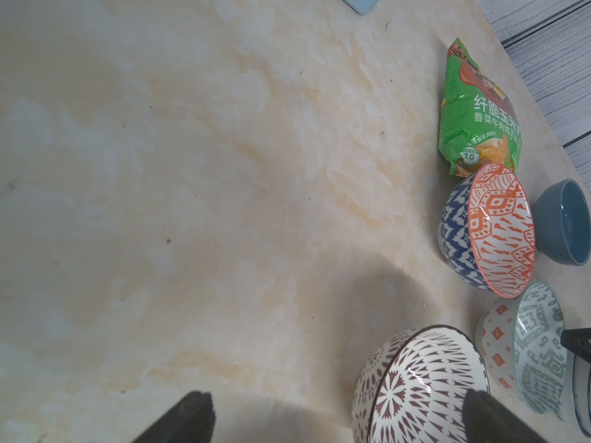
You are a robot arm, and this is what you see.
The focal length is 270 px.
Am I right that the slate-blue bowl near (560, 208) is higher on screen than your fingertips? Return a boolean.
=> True.
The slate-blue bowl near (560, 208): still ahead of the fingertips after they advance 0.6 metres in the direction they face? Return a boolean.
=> False
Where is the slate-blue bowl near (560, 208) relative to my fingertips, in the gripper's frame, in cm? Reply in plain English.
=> Measured from the fingertips in the end effector's frame, the slate-blue bowl near (560, 208) lies 30.4 centimetres right, 3.2 centimetres down and 26.6 centimetres forward.
